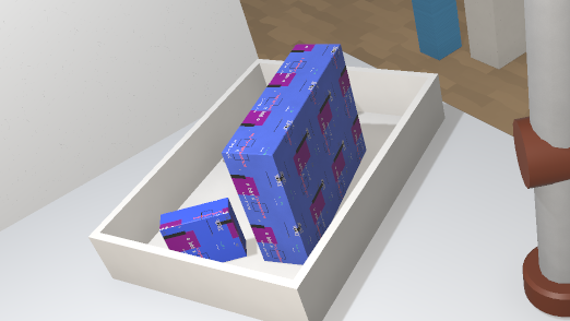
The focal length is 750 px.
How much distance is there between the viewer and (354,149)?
3.274ft

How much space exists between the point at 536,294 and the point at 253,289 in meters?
0.30

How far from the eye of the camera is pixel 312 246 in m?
0.89

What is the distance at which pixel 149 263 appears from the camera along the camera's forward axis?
89.6 centimetres

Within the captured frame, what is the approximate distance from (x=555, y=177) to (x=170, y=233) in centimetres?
45.9

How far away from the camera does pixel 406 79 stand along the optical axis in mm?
1033

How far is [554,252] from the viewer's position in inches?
27.99

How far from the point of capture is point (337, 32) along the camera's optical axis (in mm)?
2839

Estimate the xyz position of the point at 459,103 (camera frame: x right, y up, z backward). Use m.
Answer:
(0.536, 0.177, -2.289)

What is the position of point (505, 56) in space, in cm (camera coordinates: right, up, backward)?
(70.0, 33.3, -235.9)

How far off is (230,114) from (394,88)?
0.24 m

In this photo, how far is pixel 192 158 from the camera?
1059mm

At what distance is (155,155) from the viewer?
46.15 inches

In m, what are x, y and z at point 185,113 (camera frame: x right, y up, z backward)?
(-0.211, 0.100, -1.617)

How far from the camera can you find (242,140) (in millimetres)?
827

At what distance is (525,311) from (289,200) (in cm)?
27.8
